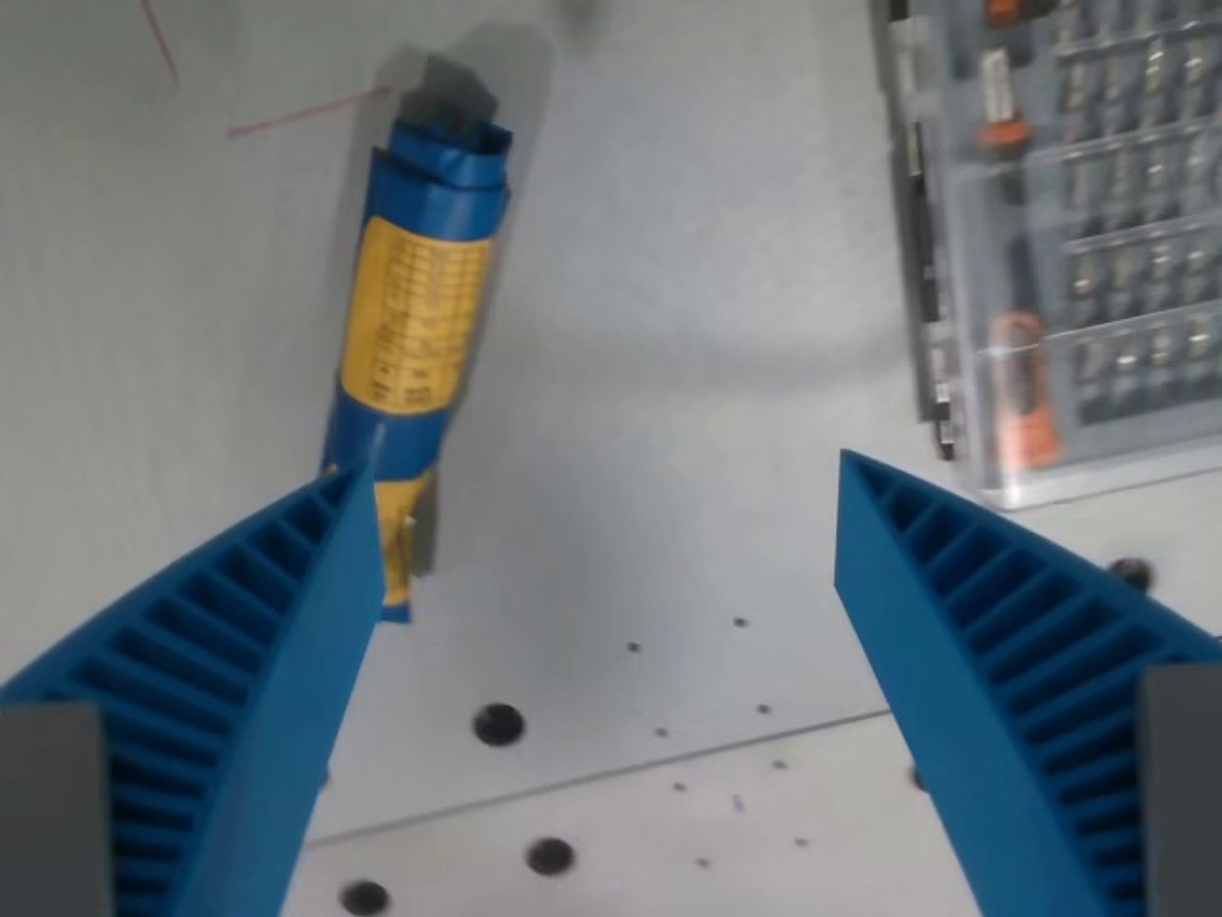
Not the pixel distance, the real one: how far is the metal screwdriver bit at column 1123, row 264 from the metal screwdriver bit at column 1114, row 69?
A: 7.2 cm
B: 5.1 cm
B
